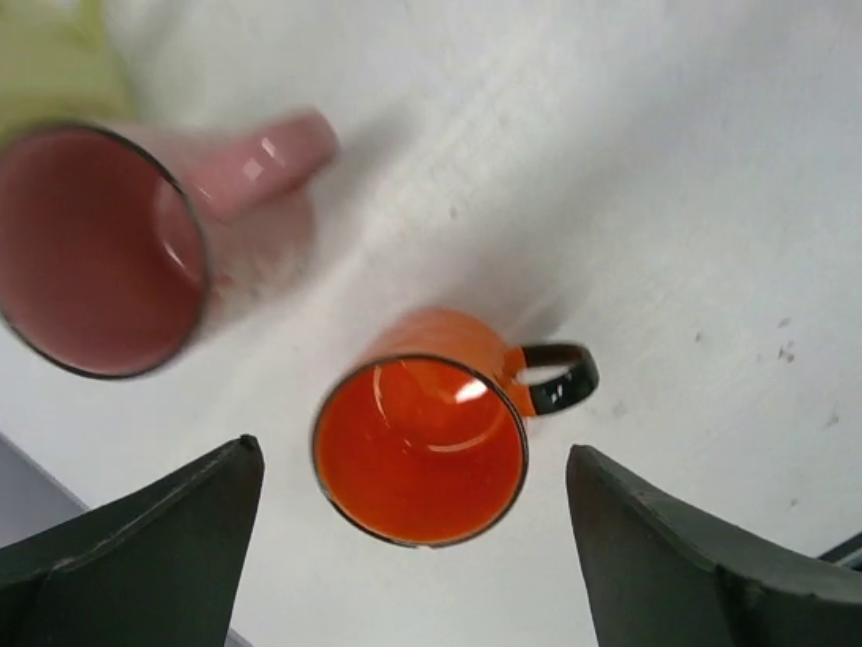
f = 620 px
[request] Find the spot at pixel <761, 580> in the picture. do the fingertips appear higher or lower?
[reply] Higher
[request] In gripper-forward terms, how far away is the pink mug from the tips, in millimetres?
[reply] 138 mm
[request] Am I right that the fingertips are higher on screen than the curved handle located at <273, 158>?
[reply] No
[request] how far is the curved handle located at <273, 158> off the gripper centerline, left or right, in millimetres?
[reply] Left: 47 mm
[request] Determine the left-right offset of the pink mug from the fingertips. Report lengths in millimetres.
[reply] Left: 132 mm
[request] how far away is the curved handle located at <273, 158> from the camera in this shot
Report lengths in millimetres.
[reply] 201 mm
